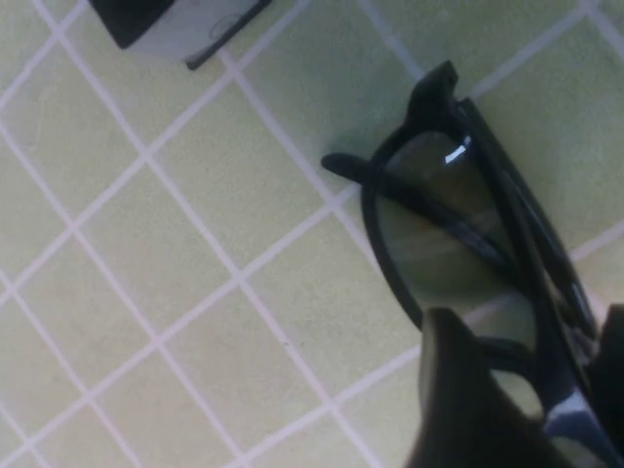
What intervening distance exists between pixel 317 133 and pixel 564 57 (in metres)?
0.068

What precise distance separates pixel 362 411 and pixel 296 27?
0.388ft

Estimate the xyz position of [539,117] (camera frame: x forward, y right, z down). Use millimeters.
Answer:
(155, 60, -34)

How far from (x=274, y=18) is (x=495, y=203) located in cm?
8.2

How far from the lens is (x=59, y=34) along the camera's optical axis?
0.196m

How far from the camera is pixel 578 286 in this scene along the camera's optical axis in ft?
0.517

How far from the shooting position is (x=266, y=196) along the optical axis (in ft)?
0.602

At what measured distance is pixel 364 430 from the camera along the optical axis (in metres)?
0.189

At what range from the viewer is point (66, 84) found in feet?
0.651

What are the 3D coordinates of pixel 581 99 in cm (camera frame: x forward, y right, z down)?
(15.2, 6.9, -3.7)

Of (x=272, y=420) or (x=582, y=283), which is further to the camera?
(x=272, y=420)

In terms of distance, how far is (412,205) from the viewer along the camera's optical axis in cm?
16.4

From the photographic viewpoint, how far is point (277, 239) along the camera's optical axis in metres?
0.185

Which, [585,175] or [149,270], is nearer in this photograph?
[585,175]

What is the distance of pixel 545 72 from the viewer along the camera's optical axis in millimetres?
153
